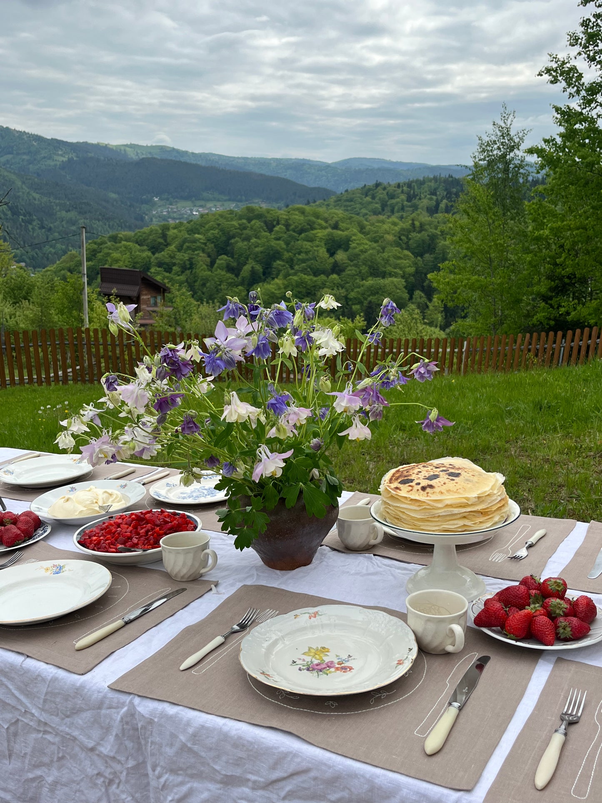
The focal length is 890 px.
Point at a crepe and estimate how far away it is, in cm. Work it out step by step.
Location: (443, 497)
Opposite edges: (380, 494), (507, 499)
Size in pixels = √((507 - 380)² + (499 - 494)²) = 127 px
Actual size ≈ 20.8 cm
Depth = focal length × actual size / size in pixels = 890 × 20.8 / 127 = 145.8 cm
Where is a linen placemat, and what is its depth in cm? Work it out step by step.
Location: (347, 717)
Opposite edges: (122, 675), (507, 720)
Size in pixels = √((507 - 122)² + (720 - 675)²) = 388 px
Actual size ≈ 54.5 cm
Depth = focal length × actual size / size in pixels = 890 × 54.5 / 388 = 125.0 cm
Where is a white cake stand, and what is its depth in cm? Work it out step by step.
Location: (445, 556)
Opposite edges: (372, 516), (484, 583)
Size in pixels = √((484 - 372)² + (583 - 516)²) = 131 px
Actual size ≈ 22.7 cm
Depth = focal length × actual size / size in pixels = 890 × 22.7 / 131 = 154.2 cm
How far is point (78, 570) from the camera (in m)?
1.610
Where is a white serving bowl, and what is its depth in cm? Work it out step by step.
Location: (126, 556)
Opposite edges: (79, 550), (200, 528)
Size in pixels = √((200 - 79)² + (550 - 528)²) = 123 px
Actual size ≈ 22.8 cm
Depth = focal length × actual size / size in pixels = 890 × 22.8 / 123 = 165.0 cm
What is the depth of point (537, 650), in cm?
134.4
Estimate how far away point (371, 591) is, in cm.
155.3
